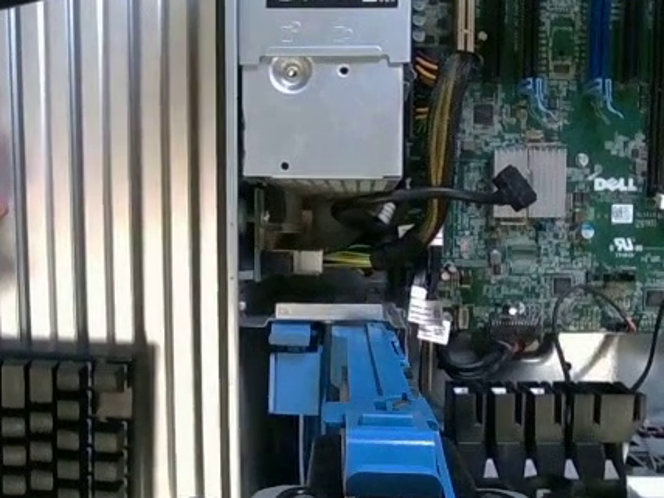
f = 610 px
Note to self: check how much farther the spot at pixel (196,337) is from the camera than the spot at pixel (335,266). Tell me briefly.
Something like 100 millimeters.

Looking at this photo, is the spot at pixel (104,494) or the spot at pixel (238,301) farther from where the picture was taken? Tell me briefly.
The spot at pixel (104,494) is more distant.

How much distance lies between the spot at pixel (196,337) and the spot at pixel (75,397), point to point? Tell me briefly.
Roughly 84 millimeters in a straight line.

